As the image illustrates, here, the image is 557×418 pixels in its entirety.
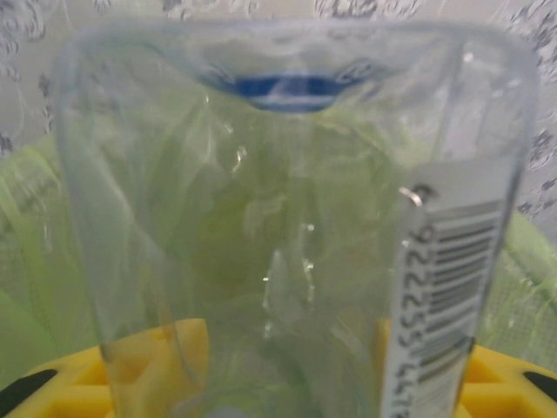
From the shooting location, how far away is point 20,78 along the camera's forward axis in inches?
7.06

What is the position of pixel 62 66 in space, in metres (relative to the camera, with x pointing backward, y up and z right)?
(-0.177, 0.075, -0.115)

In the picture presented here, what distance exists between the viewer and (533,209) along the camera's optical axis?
31.6 centimetres

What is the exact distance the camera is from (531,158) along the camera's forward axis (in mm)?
264

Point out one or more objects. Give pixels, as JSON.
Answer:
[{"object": "clear bottle", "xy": [287, 245]}]

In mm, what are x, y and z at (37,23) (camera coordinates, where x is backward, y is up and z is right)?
(-161, 88, -117)

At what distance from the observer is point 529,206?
1.026 ft

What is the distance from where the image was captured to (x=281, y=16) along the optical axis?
169mm

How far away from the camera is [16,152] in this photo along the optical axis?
0.698 ft

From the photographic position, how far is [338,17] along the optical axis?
0.172 meters

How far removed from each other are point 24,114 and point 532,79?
306mm

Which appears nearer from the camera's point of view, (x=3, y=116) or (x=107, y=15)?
(x=107, y=15)

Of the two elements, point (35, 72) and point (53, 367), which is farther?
point (35, 72)

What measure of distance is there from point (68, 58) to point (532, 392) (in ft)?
0.724

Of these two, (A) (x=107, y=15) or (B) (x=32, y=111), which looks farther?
(B) (x=32, y=111)

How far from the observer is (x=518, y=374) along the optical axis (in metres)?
0.061

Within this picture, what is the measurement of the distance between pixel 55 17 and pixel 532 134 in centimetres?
30.3

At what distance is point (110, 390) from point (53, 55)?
18.1 centimetres
